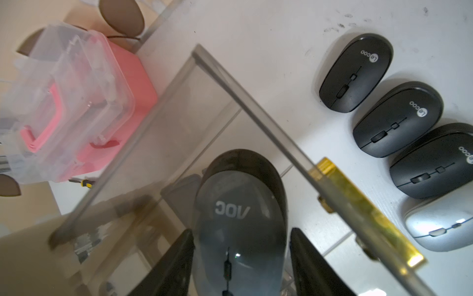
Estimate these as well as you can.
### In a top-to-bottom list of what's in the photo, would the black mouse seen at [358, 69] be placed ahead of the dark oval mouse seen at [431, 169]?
yes

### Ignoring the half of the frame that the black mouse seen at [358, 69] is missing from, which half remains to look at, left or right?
right

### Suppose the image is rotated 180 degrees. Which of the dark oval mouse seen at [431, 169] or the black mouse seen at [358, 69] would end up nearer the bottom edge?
the black mouse

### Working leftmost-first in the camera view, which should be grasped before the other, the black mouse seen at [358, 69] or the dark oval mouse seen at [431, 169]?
the black mouse

